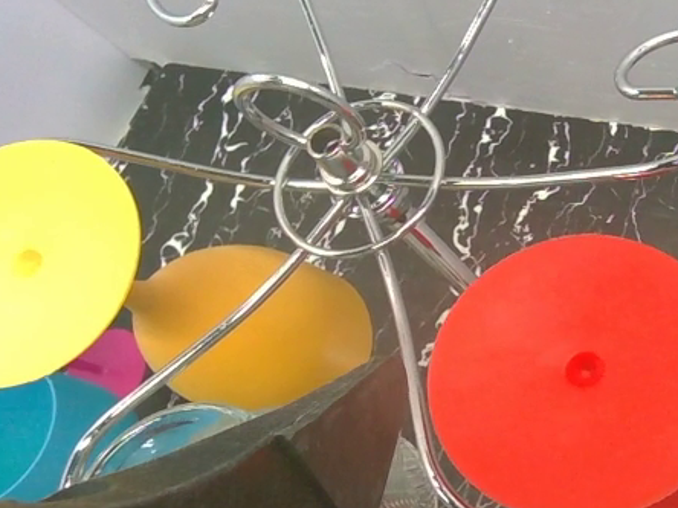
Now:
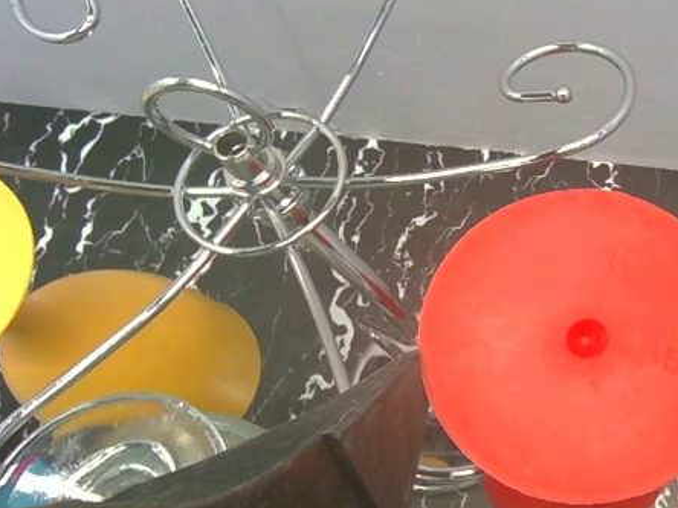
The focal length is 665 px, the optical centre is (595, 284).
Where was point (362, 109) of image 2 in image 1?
[491, 77]
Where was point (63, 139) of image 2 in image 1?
[225, 100]
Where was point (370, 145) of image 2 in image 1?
[498, 114]
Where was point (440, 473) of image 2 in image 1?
hidden
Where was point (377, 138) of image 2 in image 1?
[506, 106]
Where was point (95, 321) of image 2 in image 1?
[211, 300]
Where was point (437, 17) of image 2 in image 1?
out of view
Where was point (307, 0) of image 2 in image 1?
out of view
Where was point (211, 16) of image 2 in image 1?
out of view
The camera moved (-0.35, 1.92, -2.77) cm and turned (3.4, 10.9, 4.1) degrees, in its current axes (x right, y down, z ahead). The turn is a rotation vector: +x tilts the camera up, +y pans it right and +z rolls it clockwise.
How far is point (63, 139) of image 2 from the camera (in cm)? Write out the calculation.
Match in image 1: (225, 100)
Lens distortion: too large to triangulate
Estimated depth ≈ 60.4 cm
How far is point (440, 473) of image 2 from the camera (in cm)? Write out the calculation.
Match in image 1: hidden, so can't triangulate
Estimated depth ≈ 49.0 cm
